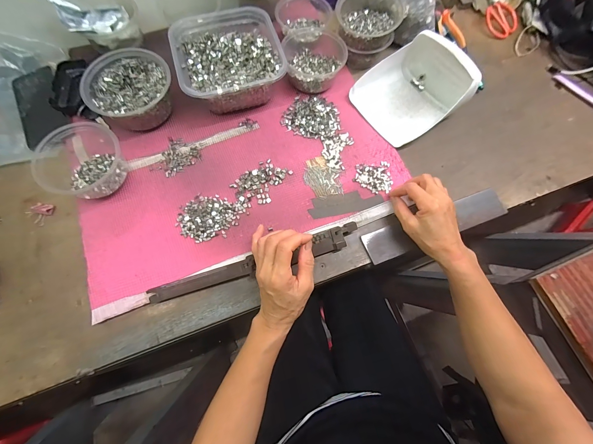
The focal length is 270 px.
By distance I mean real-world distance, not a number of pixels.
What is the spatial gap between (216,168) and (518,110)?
22.56 inches

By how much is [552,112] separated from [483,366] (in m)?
0.50

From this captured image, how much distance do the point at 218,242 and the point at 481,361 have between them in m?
0.40

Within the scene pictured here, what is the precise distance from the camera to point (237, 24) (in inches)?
18.77

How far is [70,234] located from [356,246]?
1.460ft

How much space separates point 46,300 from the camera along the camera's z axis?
38.2 cm

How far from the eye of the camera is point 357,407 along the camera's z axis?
0.42 m

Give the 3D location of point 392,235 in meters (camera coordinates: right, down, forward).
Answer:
(0.152, 0.022, 0.422)

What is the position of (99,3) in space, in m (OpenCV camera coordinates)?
(-0.352, -0.391, 0.477)

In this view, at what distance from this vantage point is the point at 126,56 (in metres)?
0.45

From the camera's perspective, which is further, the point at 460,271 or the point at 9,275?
the point at 9,275

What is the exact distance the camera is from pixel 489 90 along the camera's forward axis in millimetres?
515

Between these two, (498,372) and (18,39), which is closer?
(498,372)

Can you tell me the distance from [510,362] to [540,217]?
1.22 m

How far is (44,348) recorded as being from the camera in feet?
1.18

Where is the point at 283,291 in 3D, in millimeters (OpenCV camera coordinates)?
(-16, 86, 326)

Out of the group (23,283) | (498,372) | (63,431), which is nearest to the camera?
(498,372)

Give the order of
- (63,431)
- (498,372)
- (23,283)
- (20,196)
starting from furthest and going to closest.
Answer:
(63,431)
(20,196)
(23,283)
(498,372)

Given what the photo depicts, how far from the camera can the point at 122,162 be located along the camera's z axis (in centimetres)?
43.0

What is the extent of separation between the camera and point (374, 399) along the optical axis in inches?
17.59

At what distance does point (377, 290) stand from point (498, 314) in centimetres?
21.7

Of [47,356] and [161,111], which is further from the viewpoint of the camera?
[161,111]

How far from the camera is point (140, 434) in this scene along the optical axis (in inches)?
21.00
